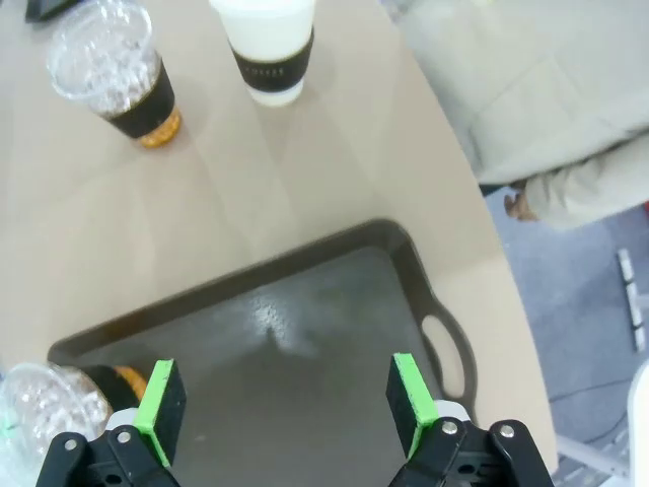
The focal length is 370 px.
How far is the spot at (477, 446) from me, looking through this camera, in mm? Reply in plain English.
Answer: The estimated depth of the spot at (477, 446) from the camera is 76 mm.
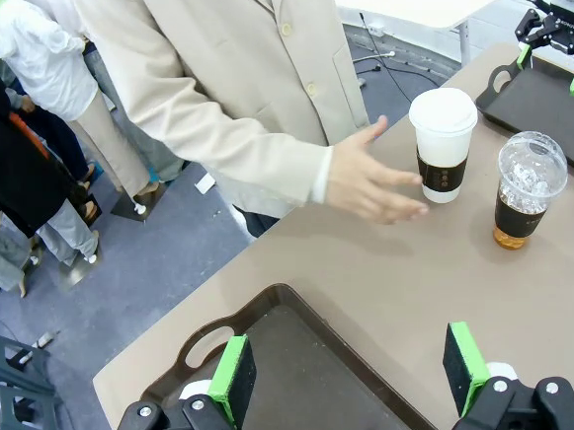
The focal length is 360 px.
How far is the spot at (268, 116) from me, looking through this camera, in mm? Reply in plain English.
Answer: The estimated depth of the spot at (268, 116) from the camera is 493 mm.
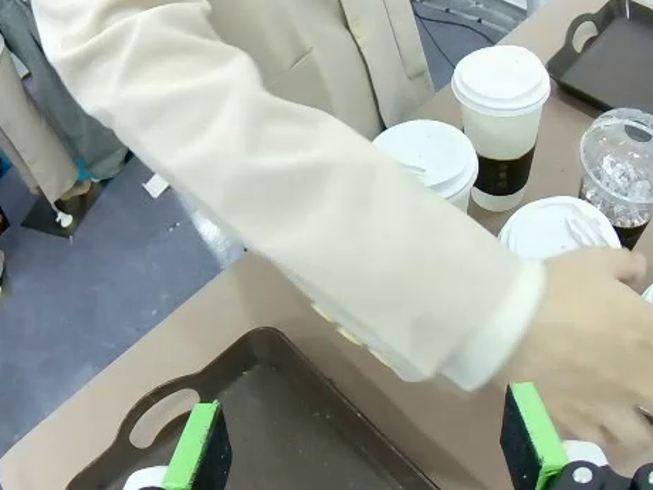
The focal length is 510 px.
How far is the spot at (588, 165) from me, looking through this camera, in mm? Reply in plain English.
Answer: The estimated depth of the spot at (588, 165) from the camera is 360 mm.
